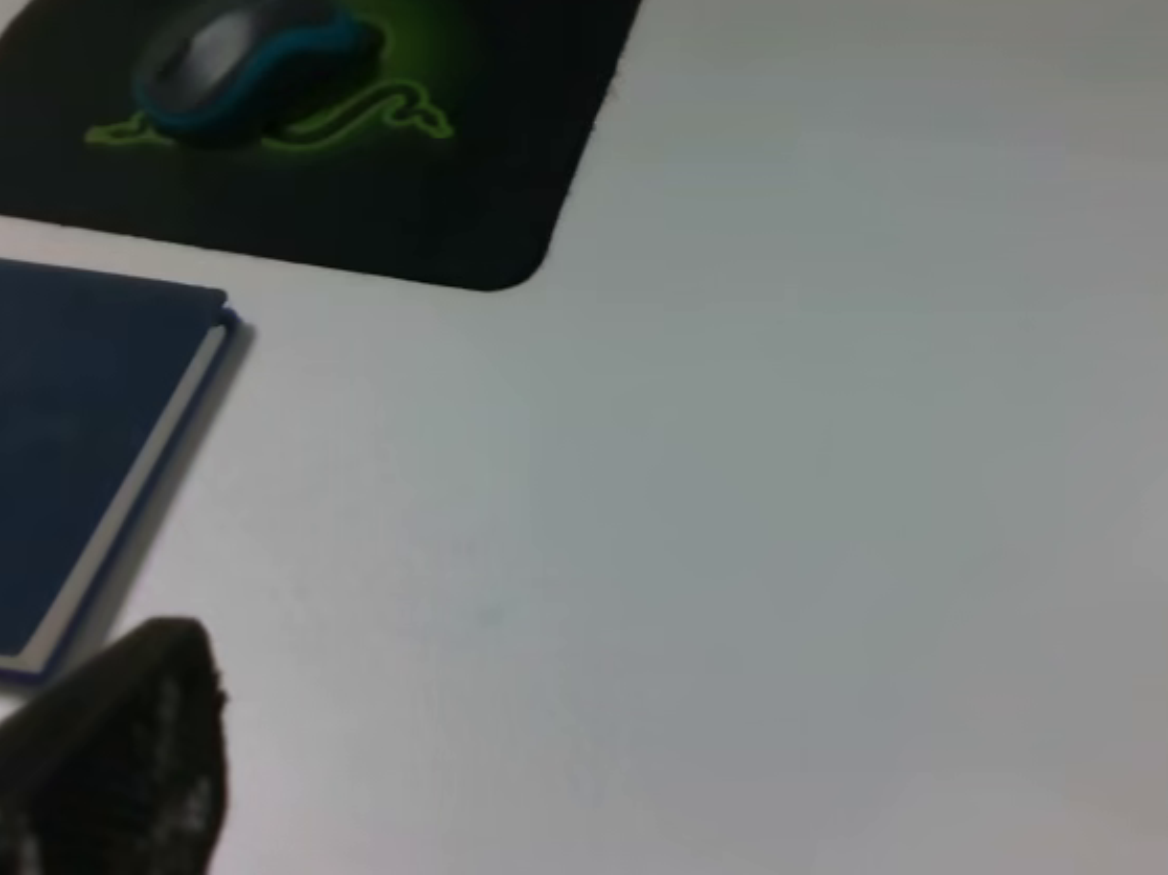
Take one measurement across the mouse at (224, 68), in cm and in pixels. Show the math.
Physical size ≈ 9.2 cm
Endpoints: (146, 117), (335, 1)
Size in pixels = √((335 - 146)² + (117 - 1)²) = 222 px
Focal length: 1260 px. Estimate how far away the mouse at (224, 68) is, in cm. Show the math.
Depth = focal length × physical size / size in pixels = 1260 × 9.2 / 222 = 52.2 cm
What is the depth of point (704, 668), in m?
0.39
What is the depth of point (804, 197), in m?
0.51
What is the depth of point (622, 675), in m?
0.39
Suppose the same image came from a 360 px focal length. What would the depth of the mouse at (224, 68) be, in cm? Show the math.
Depth = focal length × physical size / size in pixels = 360 × 9.2 / 222 = 14.9 cm
